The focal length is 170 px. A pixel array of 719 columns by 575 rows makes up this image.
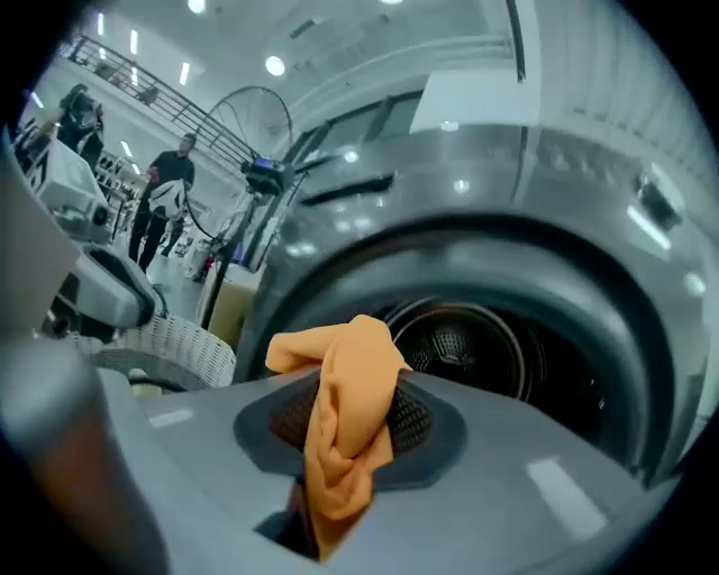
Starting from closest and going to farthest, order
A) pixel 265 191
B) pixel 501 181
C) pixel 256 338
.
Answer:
pixel 501 181
pixel 256 338
pixel 265 191

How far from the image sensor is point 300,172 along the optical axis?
2692mm

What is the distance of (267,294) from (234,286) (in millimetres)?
864

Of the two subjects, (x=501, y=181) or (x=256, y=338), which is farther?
(x=256, y=338)

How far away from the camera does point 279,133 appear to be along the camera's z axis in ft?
13.147

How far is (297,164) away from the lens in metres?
2.864

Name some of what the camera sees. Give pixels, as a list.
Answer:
- cloth (348, 416)

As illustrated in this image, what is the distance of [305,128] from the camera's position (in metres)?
3.543

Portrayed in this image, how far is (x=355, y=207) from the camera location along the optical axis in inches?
6.79

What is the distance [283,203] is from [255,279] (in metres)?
2.091

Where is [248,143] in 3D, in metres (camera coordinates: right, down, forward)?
(-3.049, -3.936, 3.479)

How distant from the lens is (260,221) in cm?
277.1

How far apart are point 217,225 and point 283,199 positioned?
2.427m

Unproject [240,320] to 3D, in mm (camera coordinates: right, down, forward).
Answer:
(-709, 233, 908)

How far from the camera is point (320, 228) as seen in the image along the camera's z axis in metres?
0.194

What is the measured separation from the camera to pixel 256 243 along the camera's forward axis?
271.8 cm

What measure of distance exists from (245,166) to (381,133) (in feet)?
8.653

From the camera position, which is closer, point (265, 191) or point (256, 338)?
point (256, 338)
